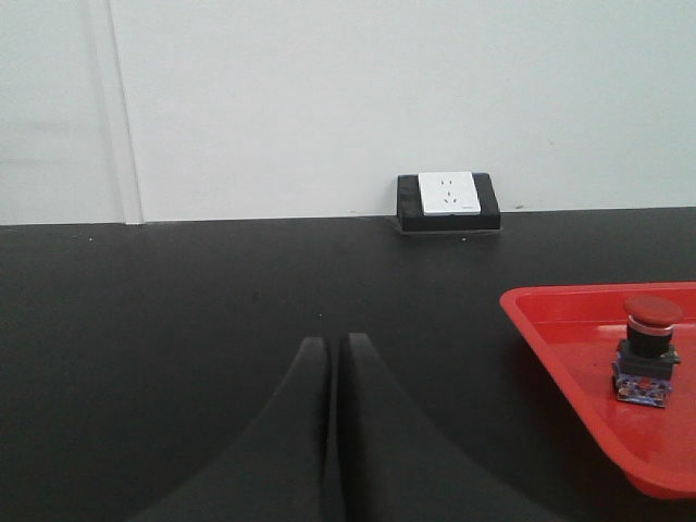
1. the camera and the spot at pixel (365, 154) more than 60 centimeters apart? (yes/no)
yes
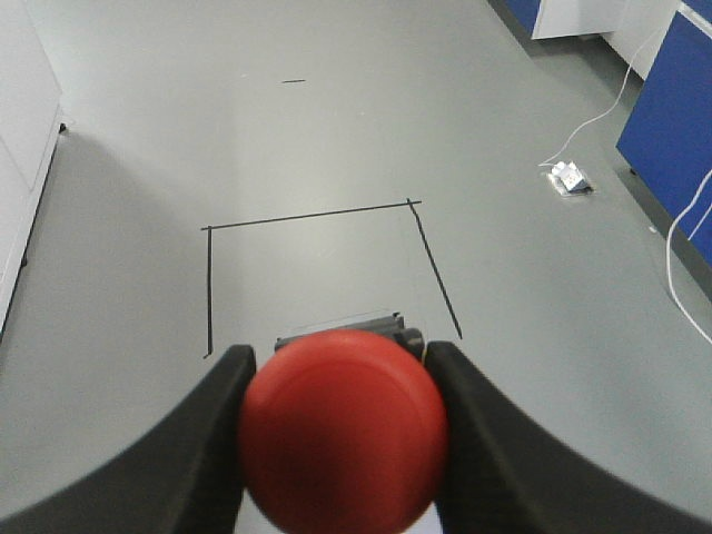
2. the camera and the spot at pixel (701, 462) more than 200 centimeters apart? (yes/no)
no
